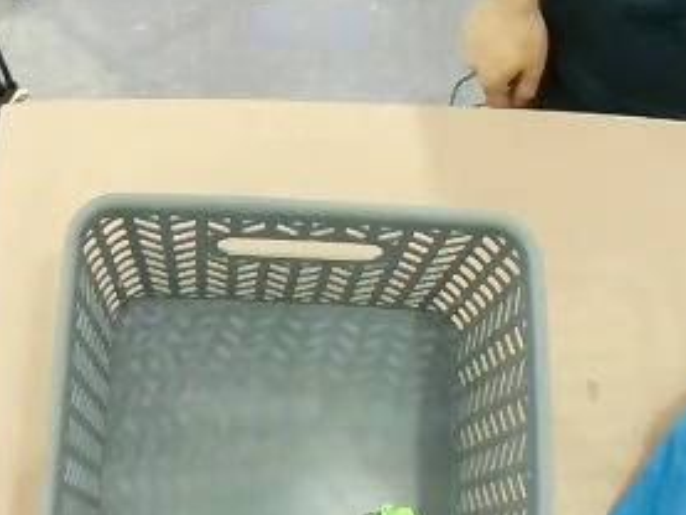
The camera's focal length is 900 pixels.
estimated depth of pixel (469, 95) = 1.62 m
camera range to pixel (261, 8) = 1.62 m
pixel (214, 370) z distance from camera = 0.51 m
